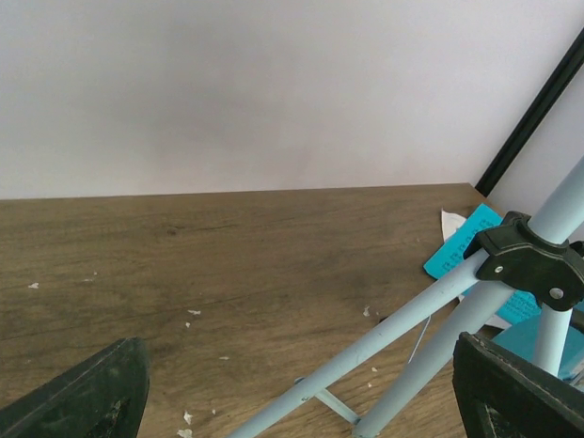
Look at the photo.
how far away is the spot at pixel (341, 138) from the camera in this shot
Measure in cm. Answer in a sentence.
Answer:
Seen from the camera, the spot at pixel (341, 138) lies at a depth of 67.1 cm.
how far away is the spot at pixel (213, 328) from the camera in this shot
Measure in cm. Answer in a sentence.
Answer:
Seen from the camera, the spot at pixel (213, 328) lies at a depth of 44.0 cm.
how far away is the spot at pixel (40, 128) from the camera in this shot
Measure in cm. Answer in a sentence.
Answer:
Seen from the camera, the spot at pixel (40, 128) lies at a depth of 47.6 cm.
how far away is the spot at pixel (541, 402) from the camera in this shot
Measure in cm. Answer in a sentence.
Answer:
Seen from the camera, the spot at pixel (541, 402) lies at a depth of 6.0 cm.
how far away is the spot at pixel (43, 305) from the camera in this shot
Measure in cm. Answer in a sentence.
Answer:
Seen from the camera, the spot at pixel (43, 305) lies at a depth of 41.0 cm.
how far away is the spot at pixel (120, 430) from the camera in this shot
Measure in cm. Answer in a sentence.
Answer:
Seen from the camera, the spot at pixel (120, 430) lies at a depth of 8.1 cm.
